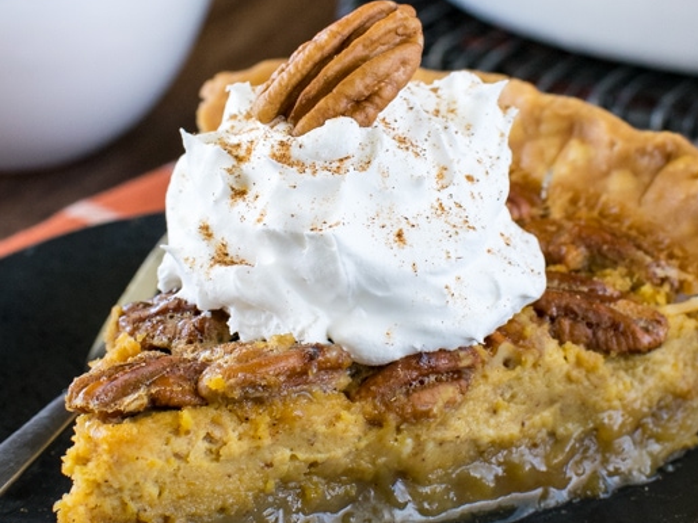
range to the flaky pie crust @ (607, 178) (centimetres):
33.0
front-most of the spot at (87, 115), the whipped cream dollop:
whipped cream dollop
depth of the slice of pie @ (422, 408) (centimetres):
27.8
lens-to-pecan nut @ (346, 69) distance (centimetres):
29.3
depth to the spot at (457, 205) (centimetres):
28.8
lens-to-spot at (559, 399) distance (centimetres):
29.4
the spot at (71, 289) depth (centimetres):
32.2
